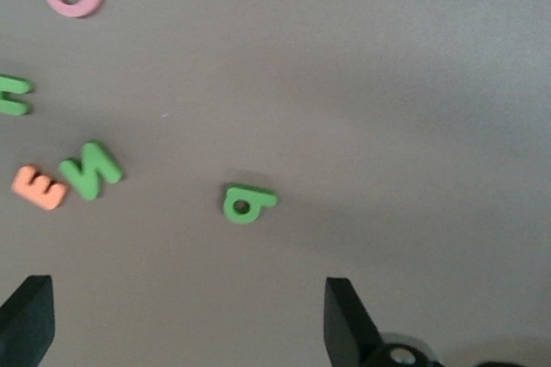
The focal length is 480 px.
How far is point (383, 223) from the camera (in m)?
0.316
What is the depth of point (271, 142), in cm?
30.6
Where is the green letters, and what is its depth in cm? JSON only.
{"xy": [91, 169], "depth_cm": 30.9}
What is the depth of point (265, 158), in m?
0.309
